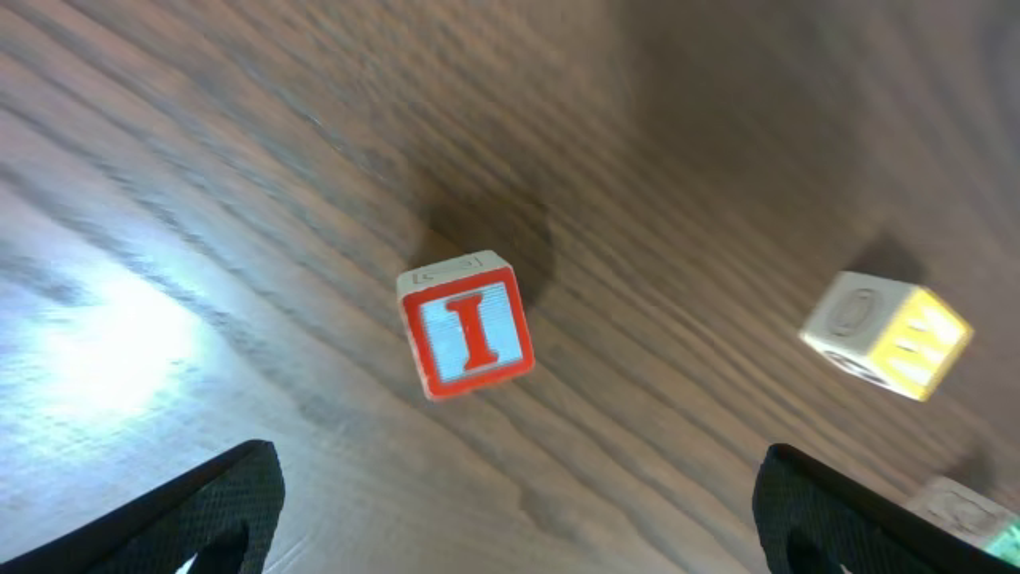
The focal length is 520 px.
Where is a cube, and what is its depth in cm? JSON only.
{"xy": [462, 308], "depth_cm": 13.2}
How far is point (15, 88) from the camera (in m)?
0.13
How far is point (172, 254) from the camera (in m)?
0.14
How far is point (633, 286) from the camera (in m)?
0.18
